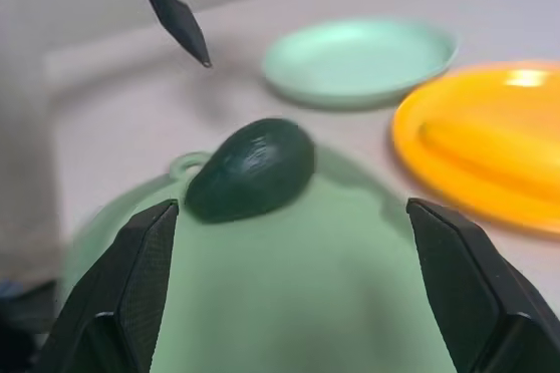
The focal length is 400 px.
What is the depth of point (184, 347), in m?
0.205
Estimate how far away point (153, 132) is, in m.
0.392
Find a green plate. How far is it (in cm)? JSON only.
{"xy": [344, 64], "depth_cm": 43.3}
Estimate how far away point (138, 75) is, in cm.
52.3
